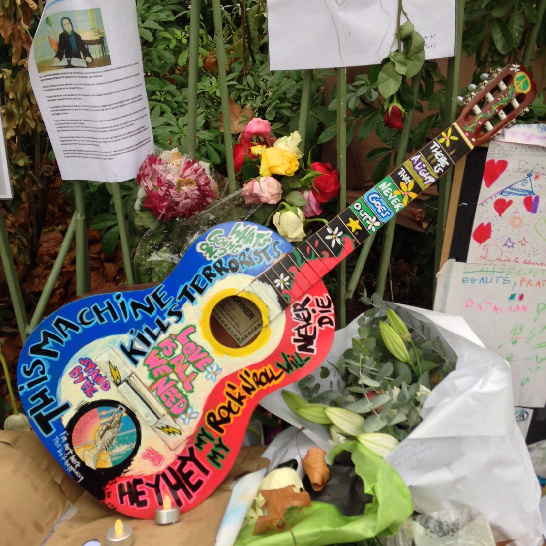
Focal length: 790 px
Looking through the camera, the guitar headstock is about 1.34 m away.
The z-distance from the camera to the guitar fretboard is 1.34 m.
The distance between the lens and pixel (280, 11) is 1.30 m.
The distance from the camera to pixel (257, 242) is 1.31 m.
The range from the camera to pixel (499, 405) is 1.26 m.
